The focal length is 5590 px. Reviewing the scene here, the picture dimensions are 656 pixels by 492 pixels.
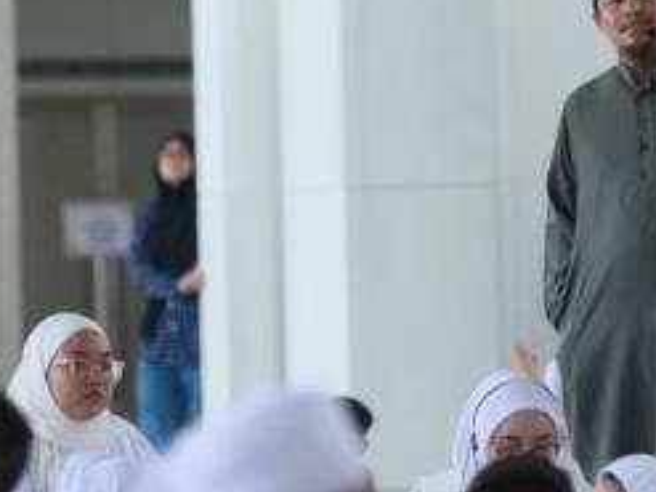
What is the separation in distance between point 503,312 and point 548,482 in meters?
8.05

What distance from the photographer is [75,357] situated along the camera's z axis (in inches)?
568

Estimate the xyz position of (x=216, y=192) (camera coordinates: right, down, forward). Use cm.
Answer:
(-36, -17, 1797)

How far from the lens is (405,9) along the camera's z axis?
1687cm

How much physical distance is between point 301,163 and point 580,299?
8.30ft

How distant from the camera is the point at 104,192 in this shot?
37.4 meters

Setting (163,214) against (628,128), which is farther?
(163,214)

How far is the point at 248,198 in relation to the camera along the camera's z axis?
1766 cm

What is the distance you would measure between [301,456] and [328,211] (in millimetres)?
11092

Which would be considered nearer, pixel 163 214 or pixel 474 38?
pixel 474 38

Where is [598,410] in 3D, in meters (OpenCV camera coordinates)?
(0.72, 0.44, 14.83)

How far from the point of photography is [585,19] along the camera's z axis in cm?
1695

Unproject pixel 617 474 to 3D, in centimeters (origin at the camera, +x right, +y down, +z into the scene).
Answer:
(67, 53, 1289)

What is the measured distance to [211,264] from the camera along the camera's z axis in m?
18.2

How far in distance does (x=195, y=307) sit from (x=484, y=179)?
24.8ft

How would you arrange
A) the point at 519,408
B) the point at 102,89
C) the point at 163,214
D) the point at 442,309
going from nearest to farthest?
the point at 519,408 < the point at 442,309 < the point at 163,214 < the point at 102,89

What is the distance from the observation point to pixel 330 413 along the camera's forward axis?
6.06 metres

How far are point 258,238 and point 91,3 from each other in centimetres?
1897

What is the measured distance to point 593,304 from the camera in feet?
48.3

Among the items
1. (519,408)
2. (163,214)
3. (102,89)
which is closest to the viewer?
(519,408)

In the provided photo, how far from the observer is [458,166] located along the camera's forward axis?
1692 cm

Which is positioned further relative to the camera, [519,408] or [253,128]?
[253,128]

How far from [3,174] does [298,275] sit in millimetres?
17070
